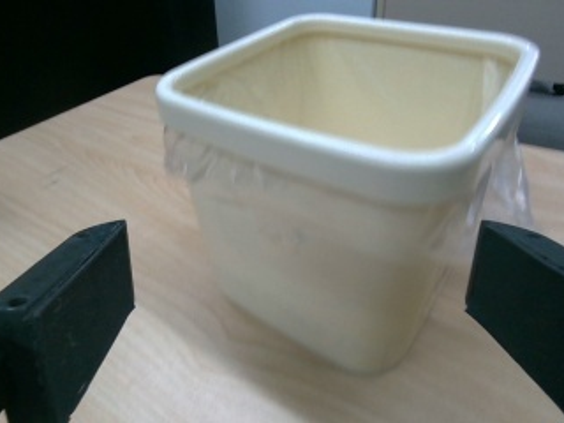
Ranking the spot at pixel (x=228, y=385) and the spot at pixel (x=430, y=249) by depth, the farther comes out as the spot at pixel (x=228, y=385).
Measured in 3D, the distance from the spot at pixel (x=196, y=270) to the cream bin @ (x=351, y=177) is 190 mm.
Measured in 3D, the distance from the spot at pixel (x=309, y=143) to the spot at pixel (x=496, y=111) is 73 mm.
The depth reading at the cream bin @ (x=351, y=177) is 135 mm.
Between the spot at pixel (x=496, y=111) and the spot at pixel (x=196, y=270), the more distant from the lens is the spot at pixel (x=196, y=270).
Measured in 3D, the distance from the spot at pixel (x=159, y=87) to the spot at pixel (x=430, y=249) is 146 mm.
